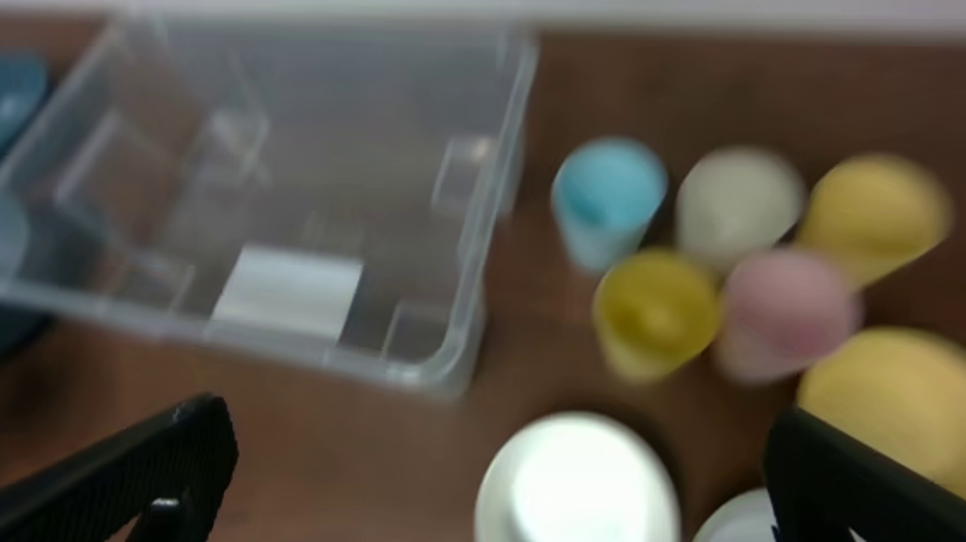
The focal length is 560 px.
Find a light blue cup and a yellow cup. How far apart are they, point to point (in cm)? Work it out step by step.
Light blue cup: pixel (611, 176), depth ≈ 41.8 cm
Yellow cup: pixel (877, 221), depth ≈ 37.0 cm
Offset in the image plane ≈ 17.3 cm
Depth offset = 41.8 - 37.0 = 4.8 cm
Straight-line distance = √(offset in the image plane² + depth offset²) = √(17.3² + 4.8²) = 18.0 cm
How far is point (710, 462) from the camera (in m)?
0.376
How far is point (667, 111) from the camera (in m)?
0.517
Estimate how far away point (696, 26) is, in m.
0.563
